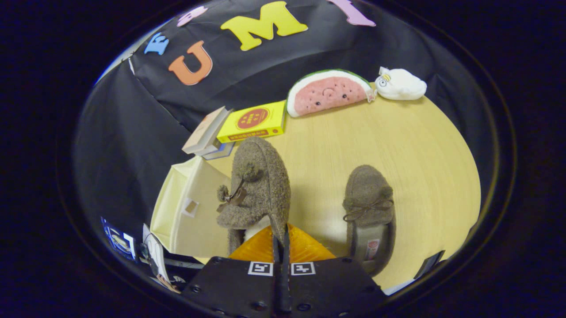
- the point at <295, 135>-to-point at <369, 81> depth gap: 0.112 m.
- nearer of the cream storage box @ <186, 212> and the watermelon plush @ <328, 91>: The cream storage box.
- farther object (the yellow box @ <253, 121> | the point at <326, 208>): The yellow box @ <253, 121>.
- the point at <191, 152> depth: 0.532 m.
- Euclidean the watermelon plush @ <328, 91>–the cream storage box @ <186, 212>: 0.525 m.
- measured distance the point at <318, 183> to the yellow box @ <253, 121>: 0.354 m.
